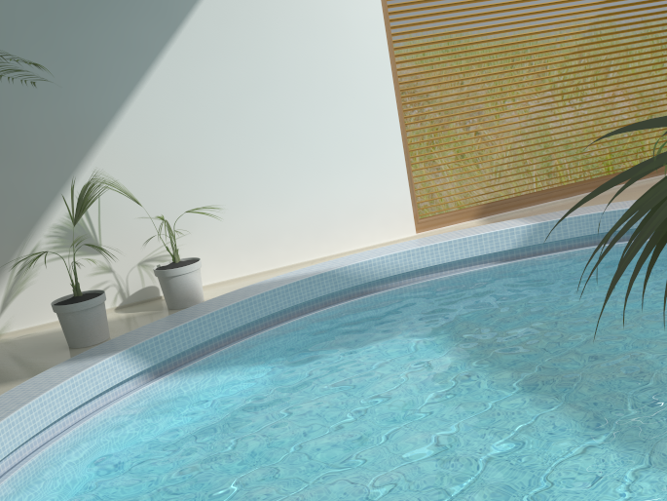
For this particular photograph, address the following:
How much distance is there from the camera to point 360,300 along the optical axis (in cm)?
775

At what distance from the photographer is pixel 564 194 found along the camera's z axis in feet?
31.0

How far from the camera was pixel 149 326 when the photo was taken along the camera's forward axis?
22.4 ft

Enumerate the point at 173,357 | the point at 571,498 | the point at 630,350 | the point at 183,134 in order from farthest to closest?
the point at 183,134 > the point at 173,357 > the point at 630,350 > the point at 571,498

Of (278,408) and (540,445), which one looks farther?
(278,408)

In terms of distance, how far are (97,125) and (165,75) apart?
73 cm

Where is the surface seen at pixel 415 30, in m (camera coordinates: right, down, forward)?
(0.84, -2.25, 8.92)

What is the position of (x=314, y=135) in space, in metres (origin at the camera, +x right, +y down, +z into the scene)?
(-0.18, -1.08, 8.28)

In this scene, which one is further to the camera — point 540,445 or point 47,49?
point 47,49

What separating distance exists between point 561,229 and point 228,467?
4514mm

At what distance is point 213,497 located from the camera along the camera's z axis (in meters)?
4.49

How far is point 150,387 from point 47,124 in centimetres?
259

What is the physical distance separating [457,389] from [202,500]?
174cm

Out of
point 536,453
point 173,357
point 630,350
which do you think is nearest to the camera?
point 536,453

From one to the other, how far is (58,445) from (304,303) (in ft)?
8.71

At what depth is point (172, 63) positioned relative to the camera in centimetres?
778

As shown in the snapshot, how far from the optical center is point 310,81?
26.9 feet

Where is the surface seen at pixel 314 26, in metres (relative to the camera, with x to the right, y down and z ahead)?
(-0.18, -2.07, 8.13)

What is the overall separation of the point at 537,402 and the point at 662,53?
1126 cm

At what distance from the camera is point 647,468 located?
13.0 feet

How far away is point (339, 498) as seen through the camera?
13.9 feet

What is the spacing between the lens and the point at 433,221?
898 centimetres

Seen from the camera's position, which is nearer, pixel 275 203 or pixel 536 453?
pixel 536 453
